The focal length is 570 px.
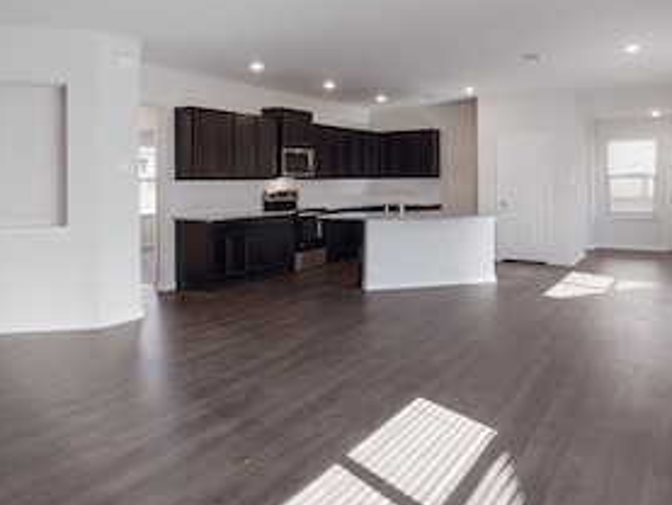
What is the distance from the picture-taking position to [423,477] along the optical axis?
2.58 m

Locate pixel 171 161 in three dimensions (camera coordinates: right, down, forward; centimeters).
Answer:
(-200, -117, 715)

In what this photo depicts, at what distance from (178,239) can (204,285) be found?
2.27 ft

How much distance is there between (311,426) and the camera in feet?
10.3

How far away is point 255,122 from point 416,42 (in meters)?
3.09

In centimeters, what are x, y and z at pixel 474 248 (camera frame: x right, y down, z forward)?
(183, -8, 720)

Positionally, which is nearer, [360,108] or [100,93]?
[100,93]

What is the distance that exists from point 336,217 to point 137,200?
119 inches

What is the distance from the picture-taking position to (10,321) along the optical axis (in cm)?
547

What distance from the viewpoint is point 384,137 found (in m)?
10.1

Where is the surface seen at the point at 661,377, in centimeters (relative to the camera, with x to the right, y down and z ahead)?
(218, 82, 365)

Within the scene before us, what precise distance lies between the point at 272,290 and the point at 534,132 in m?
4.73

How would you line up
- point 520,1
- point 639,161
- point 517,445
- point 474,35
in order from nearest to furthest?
point 517,445, point 520,1, point 474,35, point 639,161

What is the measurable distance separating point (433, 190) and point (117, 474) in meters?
8.38

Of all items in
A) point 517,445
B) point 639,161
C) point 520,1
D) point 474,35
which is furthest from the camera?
point 639,161

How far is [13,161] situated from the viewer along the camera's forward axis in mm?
5580

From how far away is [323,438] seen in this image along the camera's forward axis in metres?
2.99

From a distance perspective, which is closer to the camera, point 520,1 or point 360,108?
point 520,1

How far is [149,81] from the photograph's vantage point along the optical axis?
22.1 feet

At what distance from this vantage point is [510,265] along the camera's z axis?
338 inches

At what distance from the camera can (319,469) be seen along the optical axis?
2673mm

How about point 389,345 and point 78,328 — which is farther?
point 78,328

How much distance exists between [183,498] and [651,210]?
393 inches
